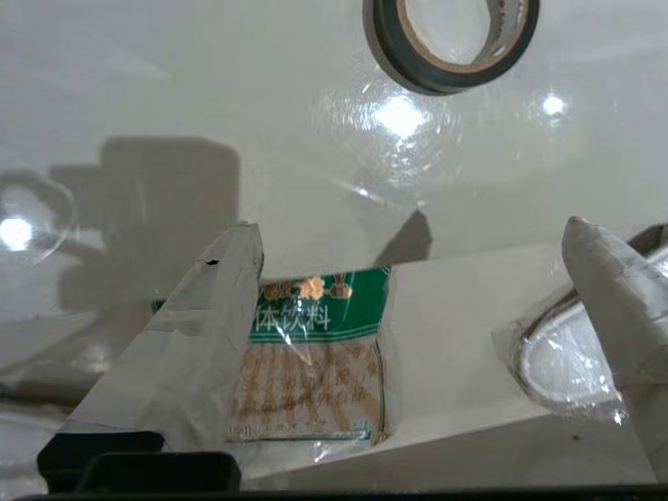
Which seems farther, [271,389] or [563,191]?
[271,389]

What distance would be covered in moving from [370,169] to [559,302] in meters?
0.320

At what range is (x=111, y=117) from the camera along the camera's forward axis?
0.636 feet

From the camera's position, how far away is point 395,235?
215 millimetres

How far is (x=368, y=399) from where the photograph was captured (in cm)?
41.0

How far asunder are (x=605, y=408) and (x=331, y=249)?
16.02 inches

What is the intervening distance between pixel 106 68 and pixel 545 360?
0.429 m

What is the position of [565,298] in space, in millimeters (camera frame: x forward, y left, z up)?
(432, -230, -48)

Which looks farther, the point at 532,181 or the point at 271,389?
the point at 271,389

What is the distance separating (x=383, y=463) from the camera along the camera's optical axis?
0.461 m

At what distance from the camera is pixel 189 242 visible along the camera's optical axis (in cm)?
20.6

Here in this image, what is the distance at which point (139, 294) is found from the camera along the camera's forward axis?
0.209 meters

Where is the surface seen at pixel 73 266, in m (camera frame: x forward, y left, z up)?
(0.204, 0.111, -0.007)

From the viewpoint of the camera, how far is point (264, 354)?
378mm

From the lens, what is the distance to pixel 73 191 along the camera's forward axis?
0.650ft

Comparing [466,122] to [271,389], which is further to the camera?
[271,389]

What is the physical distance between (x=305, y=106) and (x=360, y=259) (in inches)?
2.88
